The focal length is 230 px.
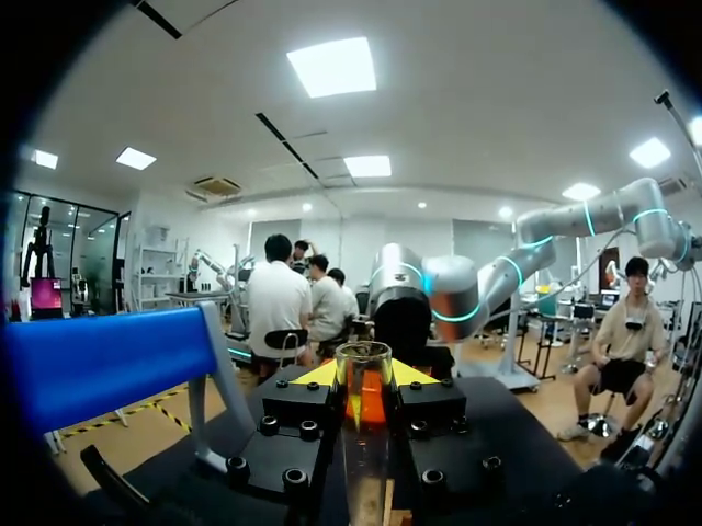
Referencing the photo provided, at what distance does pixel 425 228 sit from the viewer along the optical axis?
17.130 feet

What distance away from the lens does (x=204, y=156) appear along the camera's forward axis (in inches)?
90.41

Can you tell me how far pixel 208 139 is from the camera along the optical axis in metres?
1.96

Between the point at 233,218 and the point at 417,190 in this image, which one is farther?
the point at 233,218

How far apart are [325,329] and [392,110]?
226.4 cm

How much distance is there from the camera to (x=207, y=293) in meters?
2.81

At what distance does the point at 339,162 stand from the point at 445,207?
97.78 inches

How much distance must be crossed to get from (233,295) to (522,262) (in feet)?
9.31

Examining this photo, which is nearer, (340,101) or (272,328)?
(272,328)

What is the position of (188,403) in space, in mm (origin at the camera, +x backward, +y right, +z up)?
(-1255, -1398, -1039)

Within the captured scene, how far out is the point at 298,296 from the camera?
1515mm

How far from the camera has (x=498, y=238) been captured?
5.03 meters

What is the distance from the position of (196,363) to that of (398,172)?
11.505 feet

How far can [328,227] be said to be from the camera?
5.55m

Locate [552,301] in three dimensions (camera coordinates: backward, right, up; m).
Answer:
(-1.839, 1.992, -0.289)

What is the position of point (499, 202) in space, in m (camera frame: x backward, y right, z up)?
(-3.643, 2.543, 1.343)

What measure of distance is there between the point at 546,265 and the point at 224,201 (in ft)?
16.67

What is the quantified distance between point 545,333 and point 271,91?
527.6 cm

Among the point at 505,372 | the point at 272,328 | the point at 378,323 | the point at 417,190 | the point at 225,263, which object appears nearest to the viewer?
the point at 378,323

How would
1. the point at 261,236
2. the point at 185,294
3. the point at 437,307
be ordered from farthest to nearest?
the point at 261,236 → the point at 185,294 → the point at 437,307

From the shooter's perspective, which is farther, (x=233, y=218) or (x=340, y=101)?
(x=233, y=218)

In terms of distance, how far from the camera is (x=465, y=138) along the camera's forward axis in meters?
2.10

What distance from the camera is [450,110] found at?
167.4 cm
